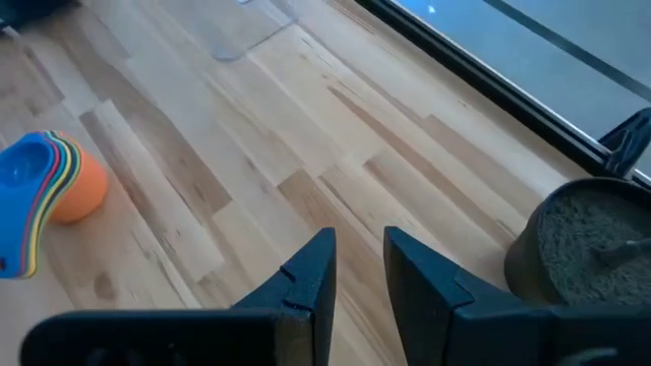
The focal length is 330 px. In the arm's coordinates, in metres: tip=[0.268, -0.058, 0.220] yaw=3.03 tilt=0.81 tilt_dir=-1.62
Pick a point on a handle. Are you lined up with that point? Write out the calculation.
Handle: at (627, 140)
Where the gripper would land, going straight down: (359, 308)
Gap right in the picture ≈ 0.291 m
Gap up in the picture ≈ 0.163 m
Picture right, in the arm's axes = (cos(yaw), sin(yaw)) = (cos(3.03), sin(3.03)) = (-0.994, 0.111)
Picture up, in the arm's axes = (-sin(yaw), cos(yaw)) = (-0.111, -0.994)
Move = gap right · picture right + gap up · picture up = 0.291 · (-0.994, 0.111) + 0.163 · (-0.111, -0.994) = (-0.307, -0.130) m
New position = tip + move = (0.268, -0.058) + (-0.307, -0.130) = (-0.039, -0.188) m
Length of the move = √((-0.307)² + (-0.130)²) = 0.333 m
Lined up (within 0.02 m)? 0.333 ≥ 0.02, so no
